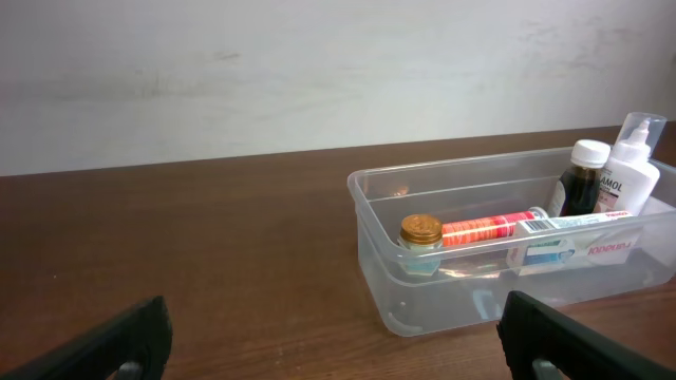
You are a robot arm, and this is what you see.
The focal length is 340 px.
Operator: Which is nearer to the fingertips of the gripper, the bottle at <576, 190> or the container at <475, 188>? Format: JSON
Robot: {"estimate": "container"}
